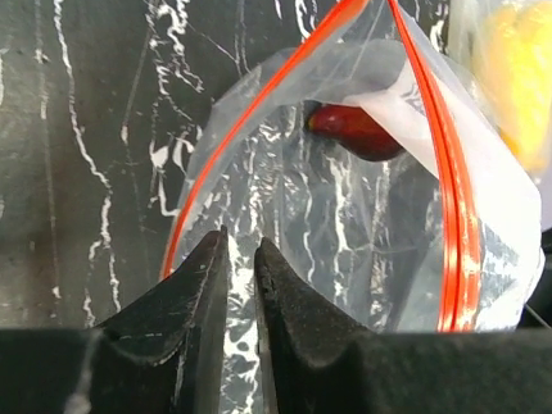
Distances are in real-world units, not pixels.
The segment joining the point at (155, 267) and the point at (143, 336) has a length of 0.136 m.
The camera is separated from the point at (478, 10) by 0.427 m.
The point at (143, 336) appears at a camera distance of 0.075 m.
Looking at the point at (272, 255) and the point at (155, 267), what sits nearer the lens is the point at (272, 255).
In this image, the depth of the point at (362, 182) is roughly 0.331 m.
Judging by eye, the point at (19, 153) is 0.157 m from the camera.
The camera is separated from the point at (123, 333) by 0.075 m.
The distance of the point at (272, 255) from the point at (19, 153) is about 0.094 m.
